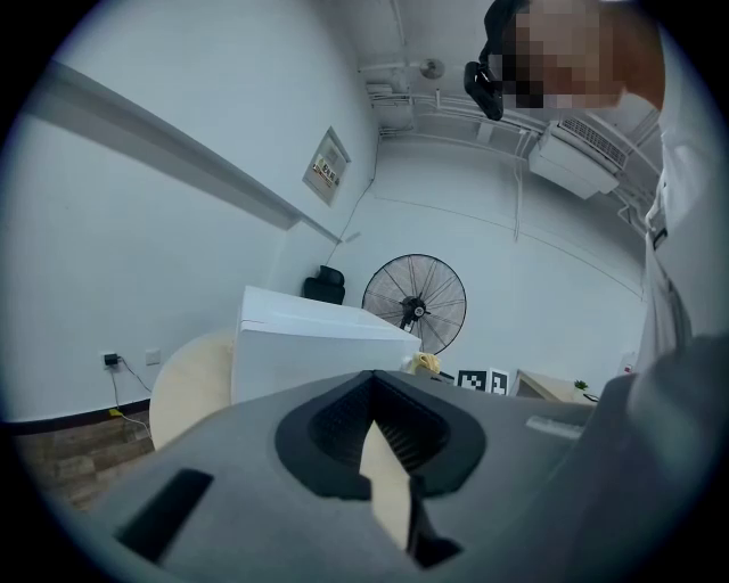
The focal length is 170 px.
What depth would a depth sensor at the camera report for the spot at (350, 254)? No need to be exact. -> It's about 6 feet away.
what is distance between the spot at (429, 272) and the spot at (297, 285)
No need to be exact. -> I'd say 4 feet.
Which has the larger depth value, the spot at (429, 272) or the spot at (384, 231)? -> It's the spot at (384, 231).
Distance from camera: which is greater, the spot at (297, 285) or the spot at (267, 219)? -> The spot at (297, 285) is farther.
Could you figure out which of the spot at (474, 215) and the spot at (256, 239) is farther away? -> It would be the spot at (474, 215).
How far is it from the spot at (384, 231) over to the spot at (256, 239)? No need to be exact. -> I'd say 4 feet.
